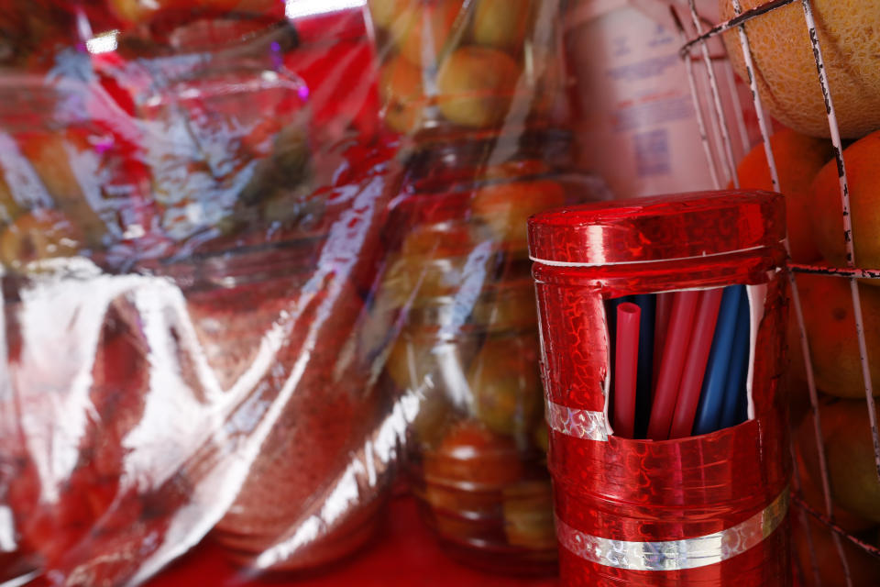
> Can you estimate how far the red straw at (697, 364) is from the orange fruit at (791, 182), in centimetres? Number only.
13.9
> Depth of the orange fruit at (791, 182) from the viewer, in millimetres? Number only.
452
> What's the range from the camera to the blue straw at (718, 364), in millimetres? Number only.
365
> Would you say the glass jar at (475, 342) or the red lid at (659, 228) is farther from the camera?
glass jar
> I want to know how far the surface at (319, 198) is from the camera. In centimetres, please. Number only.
48.5
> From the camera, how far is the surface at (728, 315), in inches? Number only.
14.3
